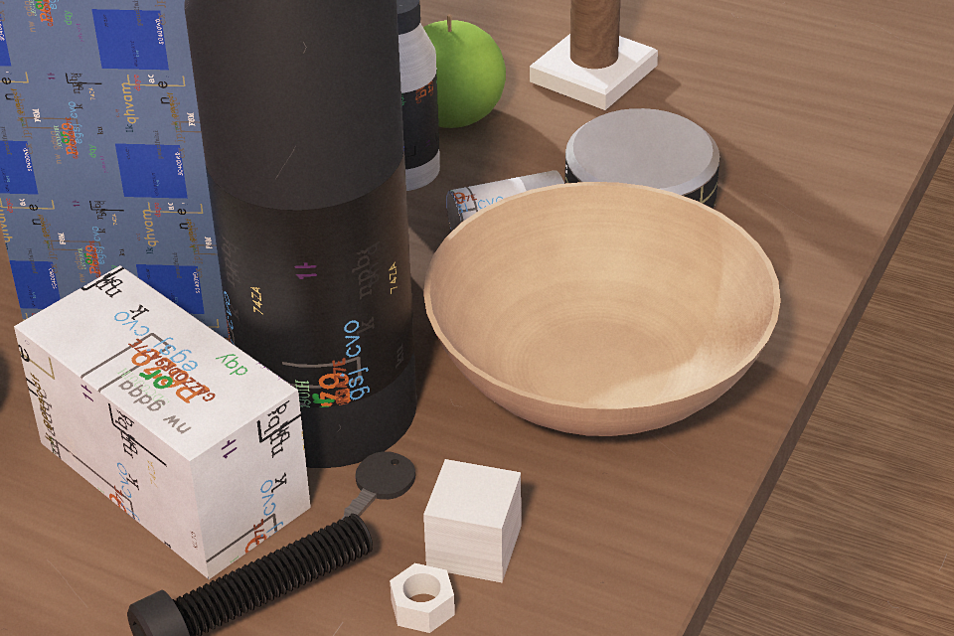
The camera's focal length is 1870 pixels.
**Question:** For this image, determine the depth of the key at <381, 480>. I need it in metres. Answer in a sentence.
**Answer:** The camera is 0.883 m from the key at <381, 480>.

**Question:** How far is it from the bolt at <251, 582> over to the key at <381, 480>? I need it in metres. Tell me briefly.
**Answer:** 0.097 m or so.

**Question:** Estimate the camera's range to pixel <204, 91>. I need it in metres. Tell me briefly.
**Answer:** Maybe 0.779 m.

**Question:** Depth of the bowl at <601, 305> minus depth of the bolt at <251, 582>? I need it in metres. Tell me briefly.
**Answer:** About 0.163 m further away.

